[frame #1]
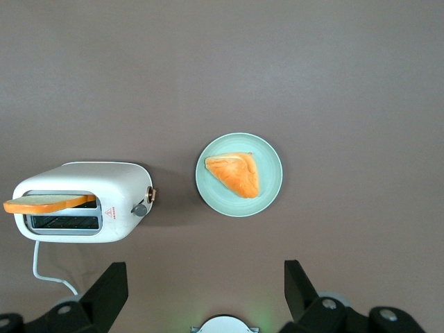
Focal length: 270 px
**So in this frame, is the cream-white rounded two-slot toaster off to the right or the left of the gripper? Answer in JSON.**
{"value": "left"}

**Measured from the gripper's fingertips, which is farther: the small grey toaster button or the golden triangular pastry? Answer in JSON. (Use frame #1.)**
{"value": "golden triangular pastry"}

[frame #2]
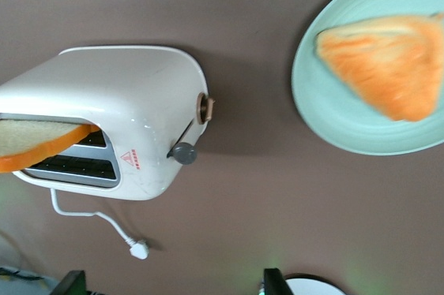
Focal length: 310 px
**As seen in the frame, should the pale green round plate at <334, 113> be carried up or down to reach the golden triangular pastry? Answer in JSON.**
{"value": "up"}

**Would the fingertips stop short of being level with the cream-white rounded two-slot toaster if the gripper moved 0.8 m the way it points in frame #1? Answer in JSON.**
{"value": false}

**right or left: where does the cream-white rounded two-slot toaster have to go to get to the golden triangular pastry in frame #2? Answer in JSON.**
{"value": "right"}

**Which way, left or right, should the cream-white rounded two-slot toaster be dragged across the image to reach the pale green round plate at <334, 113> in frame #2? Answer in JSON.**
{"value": "right"}

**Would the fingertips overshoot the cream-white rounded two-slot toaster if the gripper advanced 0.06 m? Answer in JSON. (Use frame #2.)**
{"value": false}

